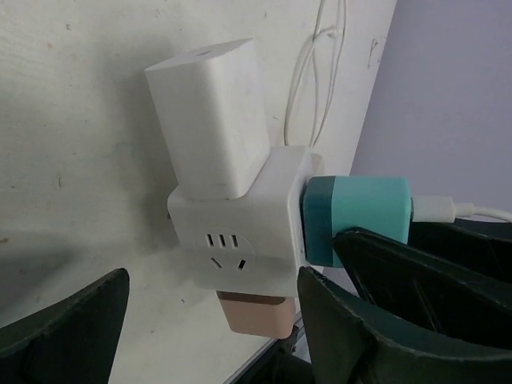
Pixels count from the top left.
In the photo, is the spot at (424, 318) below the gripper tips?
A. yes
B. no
A. yes
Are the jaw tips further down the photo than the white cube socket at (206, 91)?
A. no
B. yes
B. yes
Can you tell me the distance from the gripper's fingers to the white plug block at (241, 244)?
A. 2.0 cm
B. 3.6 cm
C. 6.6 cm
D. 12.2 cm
A. 2.0 cm
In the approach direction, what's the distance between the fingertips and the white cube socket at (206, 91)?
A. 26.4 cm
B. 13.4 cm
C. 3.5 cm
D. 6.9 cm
C. 3.5 cm
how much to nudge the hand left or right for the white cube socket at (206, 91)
0.1 cm left
